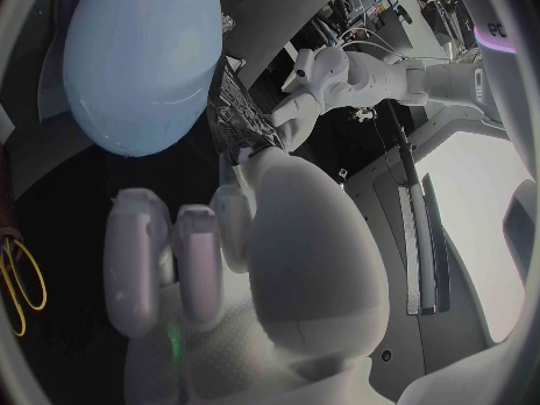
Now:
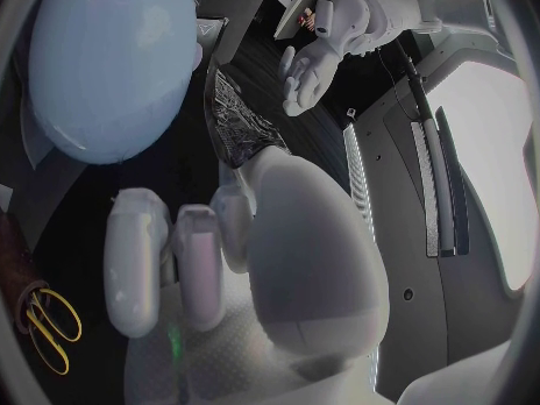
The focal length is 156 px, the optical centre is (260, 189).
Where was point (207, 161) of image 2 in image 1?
[200, 189]
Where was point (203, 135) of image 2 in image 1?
[200, 163]
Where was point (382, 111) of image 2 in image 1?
[372, 175]
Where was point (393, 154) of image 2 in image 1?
[380, 217]
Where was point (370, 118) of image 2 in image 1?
[360, 181]
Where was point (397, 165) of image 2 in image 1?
[382, 229]
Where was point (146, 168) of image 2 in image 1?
[140, 176]
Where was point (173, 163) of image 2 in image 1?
[167, 181]
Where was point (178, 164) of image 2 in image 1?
[172, 184]
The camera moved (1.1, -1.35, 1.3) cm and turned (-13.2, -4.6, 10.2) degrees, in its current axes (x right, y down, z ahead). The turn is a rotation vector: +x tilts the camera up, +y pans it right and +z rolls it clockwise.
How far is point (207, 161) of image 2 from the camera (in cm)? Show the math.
In image 1: (200, 189)
Lens distortion: small
With the camera's turn undone = (200, 189) rotated by (13.2, 4.6, -10.2) degrees = (211, 163)
Shift in x = 211 − 207 = 4 px, too small to triangulate
Estimated depth ≈ 80.5 cm
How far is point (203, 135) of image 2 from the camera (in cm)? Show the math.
In image 1: (200, 163)
Lens distortion: too large to triangulate
Estimated depth ≈ 84.1 cm
